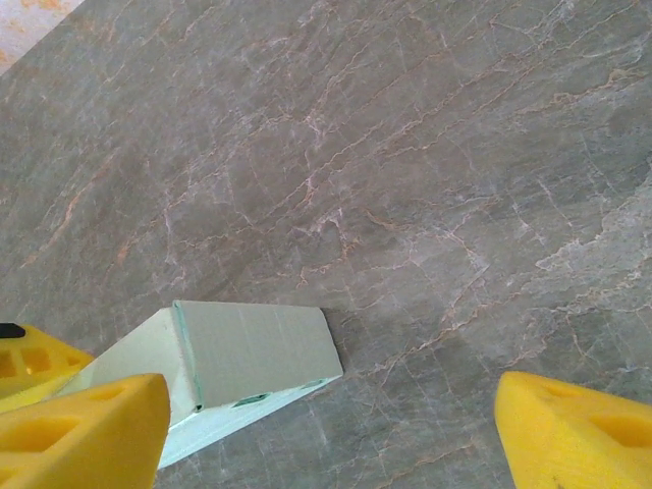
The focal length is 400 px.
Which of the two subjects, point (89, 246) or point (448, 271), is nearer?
point (448, 271)

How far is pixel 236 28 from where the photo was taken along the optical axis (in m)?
0.321

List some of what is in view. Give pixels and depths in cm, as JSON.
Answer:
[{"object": "paper box", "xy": [255, 351], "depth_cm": 16.5}]

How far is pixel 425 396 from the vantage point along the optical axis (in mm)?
194

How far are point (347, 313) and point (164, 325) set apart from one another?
107mm

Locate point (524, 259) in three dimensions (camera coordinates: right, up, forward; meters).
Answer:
(0.090, -0.008, 0.183)

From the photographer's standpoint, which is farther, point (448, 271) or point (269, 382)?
point (448, 271)

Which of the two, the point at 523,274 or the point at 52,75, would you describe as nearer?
the point at 523,274

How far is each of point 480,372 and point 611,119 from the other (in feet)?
0.420

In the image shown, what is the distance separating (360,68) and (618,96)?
0.140m

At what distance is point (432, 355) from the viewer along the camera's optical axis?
196 millimetres

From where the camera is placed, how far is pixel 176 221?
31.5cm

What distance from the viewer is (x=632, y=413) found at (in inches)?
2.79

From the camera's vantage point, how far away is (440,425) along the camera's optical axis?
188mm

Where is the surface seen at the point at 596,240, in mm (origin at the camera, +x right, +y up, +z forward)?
(115, 0, 170)

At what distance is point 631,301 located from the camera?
0.526 ft

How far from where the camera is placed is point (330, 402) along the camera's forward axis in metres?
0.219

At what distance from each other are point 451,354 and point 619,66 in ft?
0.498
